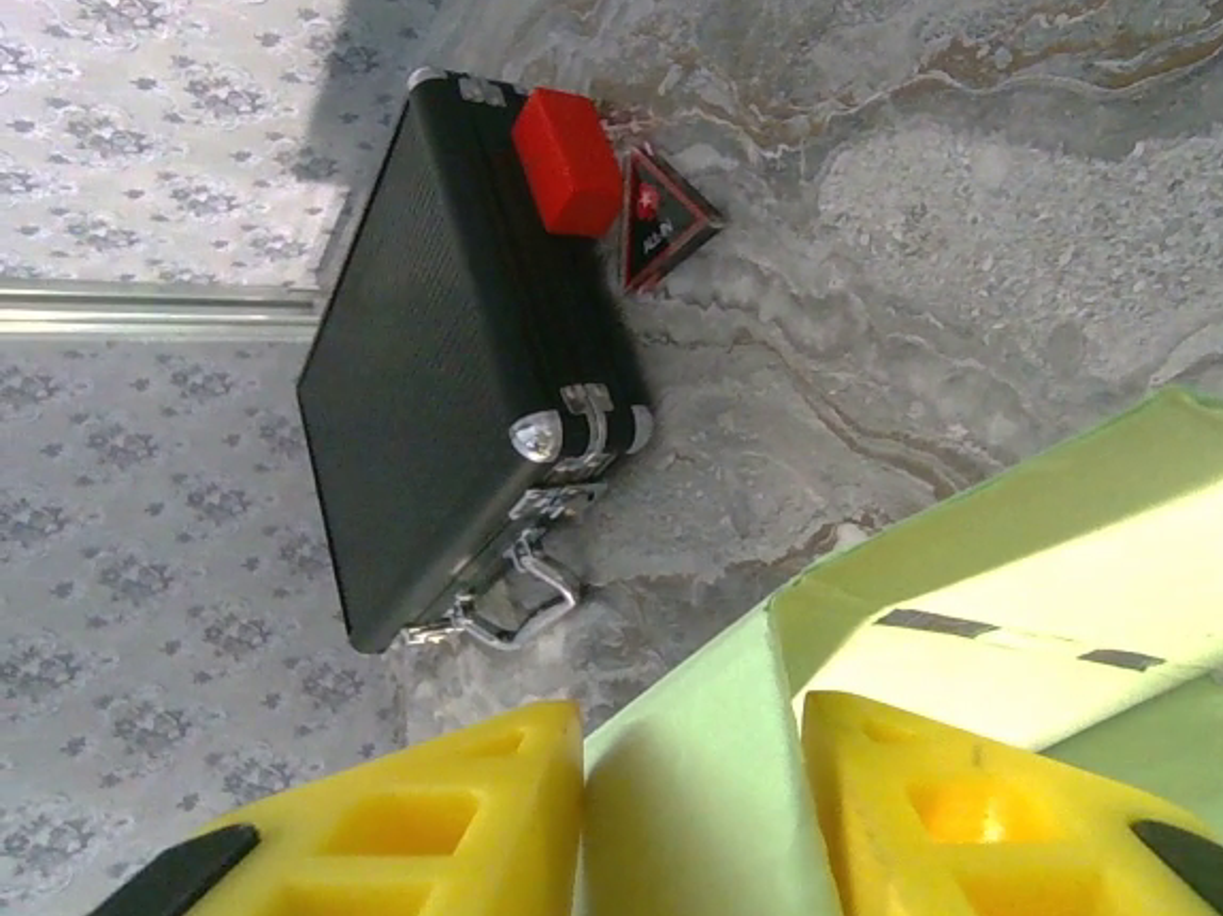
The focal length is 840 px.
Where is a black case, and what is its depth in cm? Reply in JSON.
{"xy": [476, 395], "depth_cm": 34.8}
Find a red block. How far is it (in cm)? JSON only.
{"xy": [565, 154], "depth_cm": 35.9}
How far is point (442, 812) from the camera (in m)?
0.07
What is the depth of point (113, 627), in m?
0.63
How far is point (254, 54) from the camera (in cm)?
54.7
